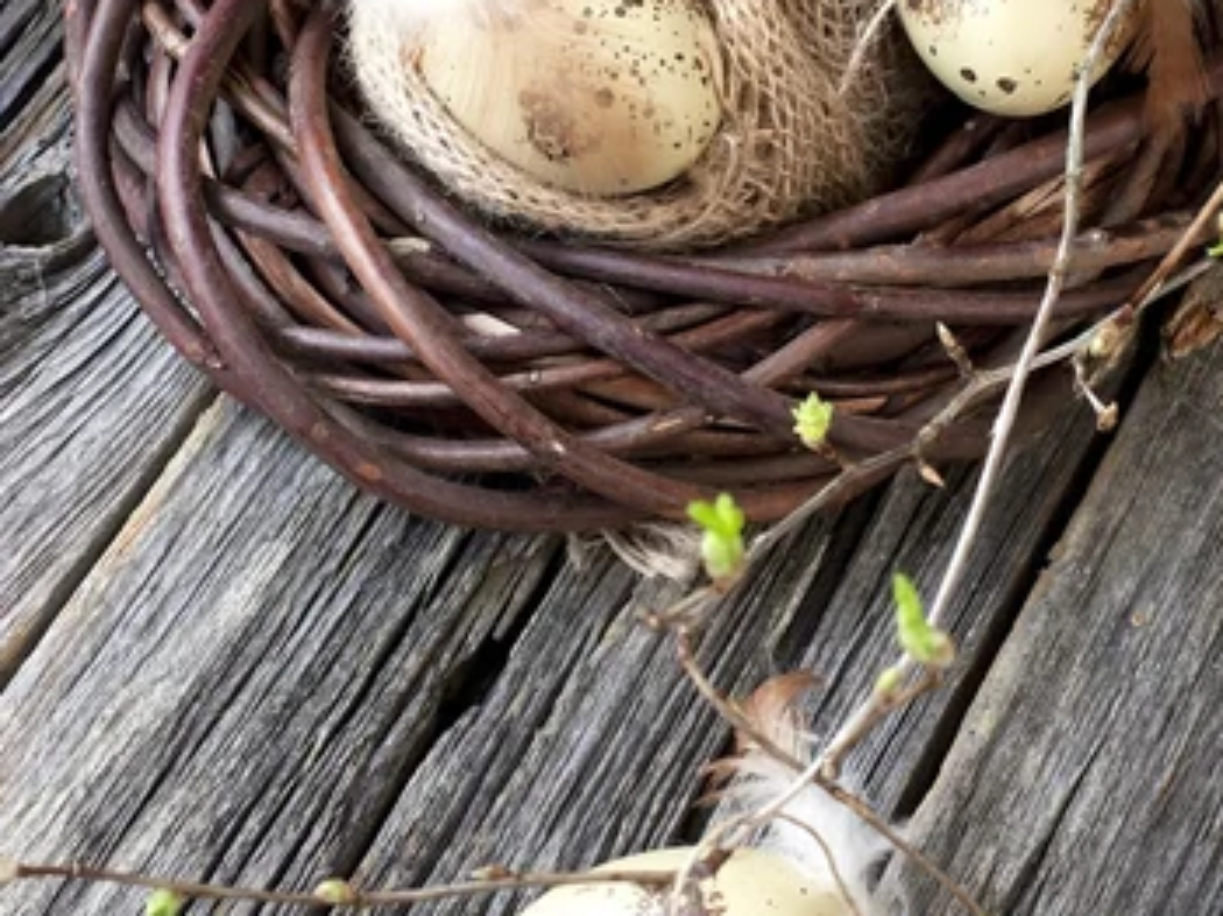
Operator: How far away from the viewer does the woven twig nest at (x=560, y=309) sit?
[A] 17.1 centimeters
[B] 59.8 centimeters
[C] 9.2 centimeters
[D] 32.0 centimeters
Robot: [D]
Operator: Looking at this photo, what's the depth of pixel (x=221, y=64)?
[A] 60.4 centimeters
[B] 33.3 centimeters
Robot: [B]
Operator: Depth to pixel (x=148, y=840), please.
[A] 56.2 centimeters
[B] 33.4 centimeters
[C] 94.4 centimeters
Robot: [B]
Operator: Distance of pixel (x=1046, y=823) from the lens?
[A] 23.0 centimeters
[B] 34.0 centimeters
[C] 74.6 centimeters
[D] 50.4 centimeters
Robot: [B]
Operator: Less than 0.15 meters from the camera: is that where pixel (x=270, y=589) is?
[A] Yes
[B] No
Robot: [B]
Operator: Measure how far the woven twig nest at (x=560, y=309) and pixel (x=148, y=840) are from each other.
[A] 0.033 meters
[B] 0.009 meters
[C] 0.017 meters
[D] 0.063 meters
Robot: [D]
